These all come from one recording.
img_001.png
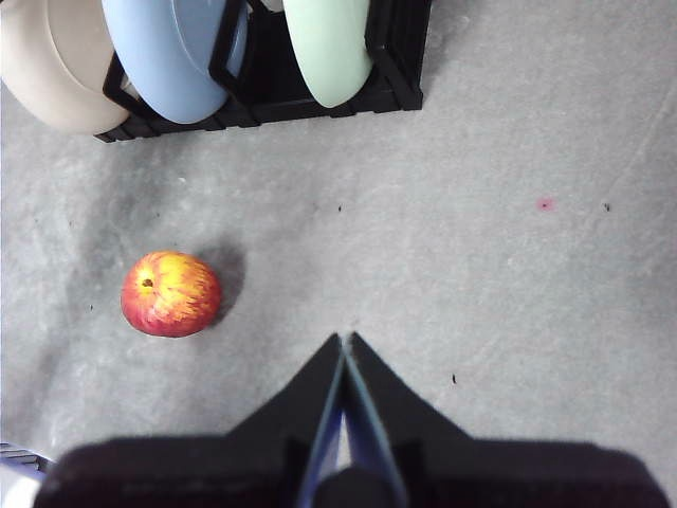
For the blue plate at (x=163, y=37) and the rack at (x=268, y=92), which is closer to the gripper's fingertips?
the blue plate
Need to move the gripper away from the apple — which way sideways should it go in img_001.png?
right
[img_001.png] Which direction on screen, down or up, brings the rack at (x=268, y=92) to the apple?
down
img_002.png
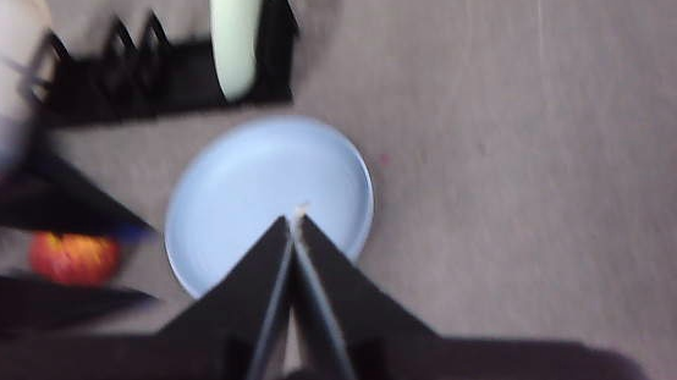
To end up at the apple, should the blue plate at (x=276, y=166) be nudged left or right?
left
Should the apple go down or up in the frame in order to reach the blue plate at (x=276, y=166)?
up
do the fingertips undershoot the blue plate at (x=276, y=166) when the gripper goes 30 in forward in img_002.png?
nope
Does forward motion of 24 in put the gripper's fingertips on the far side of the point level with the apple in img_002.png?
yep
